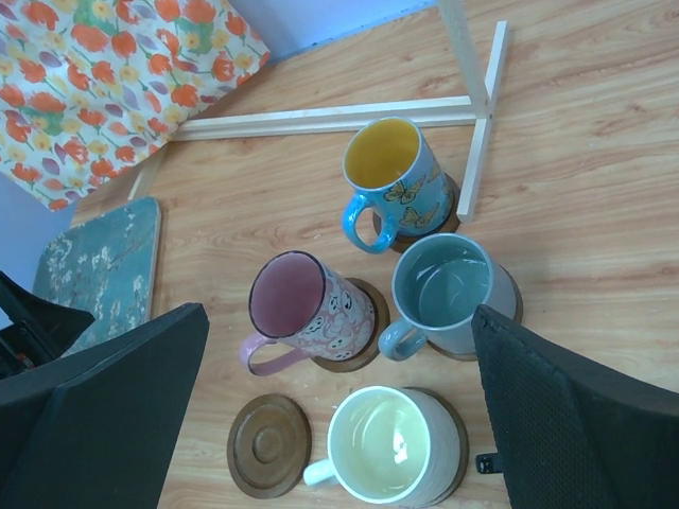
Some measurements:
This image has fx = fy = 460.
**Question:** Work out how far the spot at [271, 86] is from the camera's viewpoint.
**Answer:** around 77.4 centimetres

**Question:** Say which is more distant from the camera: the spot at [667, 86] or the spot at [261, 150].
**Answer:** the spot at [261, 150]

**Question:** What is the direct line distance between the spot at [271, 86] and the spot at [276, 322]?
**Answer:** around 49.5 centimetres

